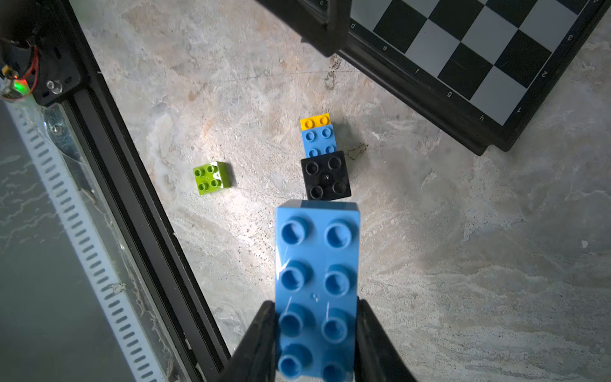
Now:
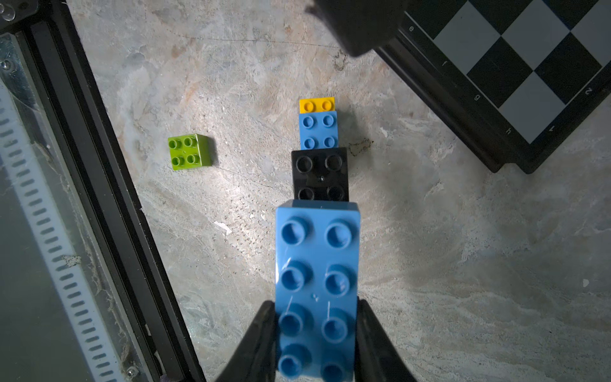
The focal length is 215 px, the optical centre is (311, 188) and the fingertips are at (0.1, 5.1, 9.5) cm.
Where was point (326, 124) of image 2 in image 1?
[325, 136]
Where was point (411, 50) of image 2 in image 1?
[387, 65]
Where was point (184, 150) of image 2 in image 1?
[207, 177]
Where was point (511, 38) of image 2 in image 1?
[469, 42]
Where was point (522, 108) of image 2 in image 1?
[490, 97]
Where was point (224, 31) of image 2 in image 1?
[230, 73]
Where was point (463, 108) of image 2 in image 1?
[440, 104]
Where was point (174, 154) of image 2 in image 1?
[199, 181]
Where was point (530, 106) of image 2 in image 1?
[496, 94]
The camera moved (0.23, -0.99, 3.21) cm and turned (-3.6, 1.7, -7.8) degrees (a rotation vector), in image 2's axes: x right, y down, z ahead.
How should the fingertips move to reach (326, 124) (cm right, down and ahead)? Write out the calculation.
Match in image 1: (325, 136)
Lens distortion: small
Corrected for the turn = (325, 136) rotated by (3.6, -1.7, 7.8) degrees = (327, 124)
Parallax in x = 327 − 326 = 1 px, too small to triangulate
Estimated depth ≈ 15.2 cm
Right of the camera ≈ 1.1 cm
Down from the camera ≈ -4.2 cm
From the fingertips = (right, down, depth) − fingertips = (1.1, -4.2, 15.2) − (0.1, 5.1, 9.5) = (1.0, -9.3, 5.7) cm
Would closing now pinch that exact spot? no
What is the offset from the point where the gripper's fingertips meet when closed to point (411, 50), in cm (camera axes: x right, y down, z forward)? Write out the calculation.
Match in image 1: (387, 65)
Lens distortion: small, but non-square pixels can throw off triangulation
Estimated depth ≈ 19.9 cm
Right of the camera ≈ 9.3 cm
Down from the camera ≈ -11.9 cm
From the fingertips = (right, down, depth) − fingertips = (9.3, -11.9, 19.9) − (0.1, 5.1, 9.5) = (9.2, -17.0, 10.4) cm
Would closing now pinch that exact spot? no
